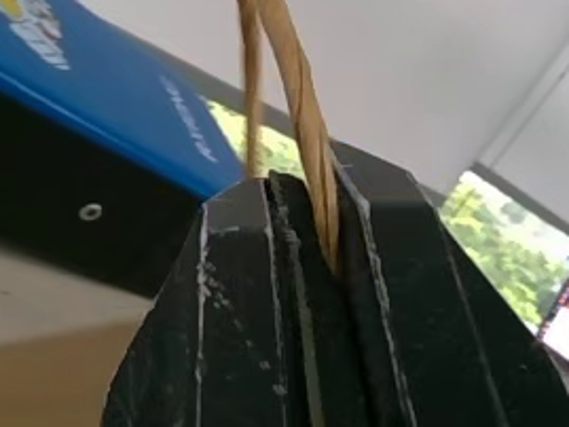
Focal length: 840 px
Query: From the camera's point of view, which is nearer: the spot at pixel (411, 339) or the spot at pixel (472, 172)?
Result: The spot at pixel (411, 339).
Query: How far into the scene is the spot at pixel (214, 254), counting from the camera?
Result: 7.0 cm.
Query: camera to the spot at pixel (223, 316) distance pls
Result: 6.4 cm.
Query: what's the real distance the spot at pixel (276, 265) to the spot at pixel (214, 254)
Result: 0.5 cm.
